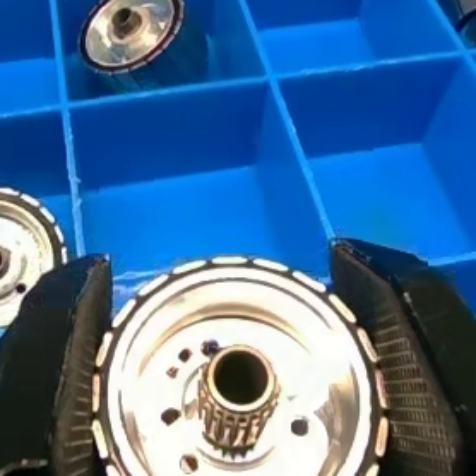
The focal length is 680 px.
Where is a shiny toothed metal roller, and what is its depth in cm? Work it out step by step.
Pixel: (235, 404)
Edges: (95, 408), (384, 408)
Size in pixels = 384 - 95 = 289 px
Actual size ≈ 3.7 cm
Depth = focal length × actual size / size in pixels = 680 × 3.7 / 289 = 8.7 cm
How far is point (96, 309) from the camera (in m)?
0.102
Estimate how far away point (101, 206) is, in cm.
19.8
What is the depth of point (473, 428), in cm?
6.5
